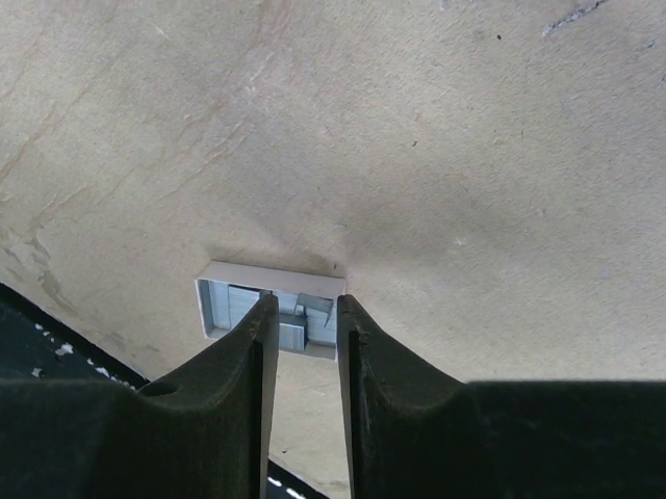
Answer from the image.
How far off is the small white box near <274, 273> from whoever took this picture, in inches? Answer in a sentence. The camera sees the small white box near <274, 273> at a depth of 6.6 in.
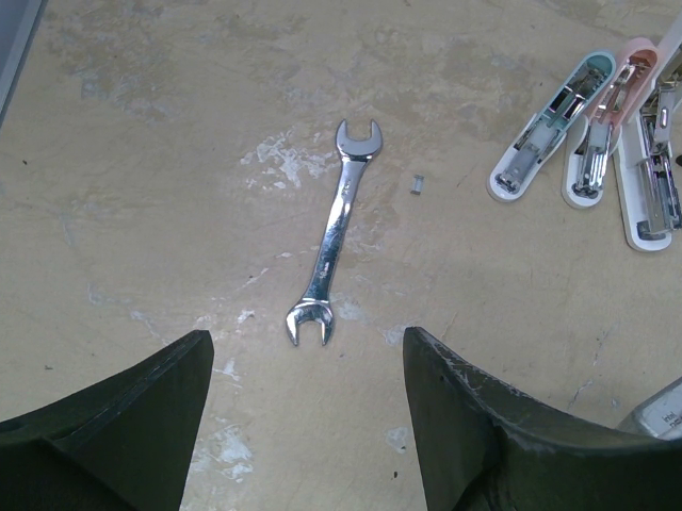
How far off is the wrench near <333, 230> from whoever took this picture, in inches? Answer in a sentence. The camera sees the wrench near <333, 230> at a depth of 13.1 in.
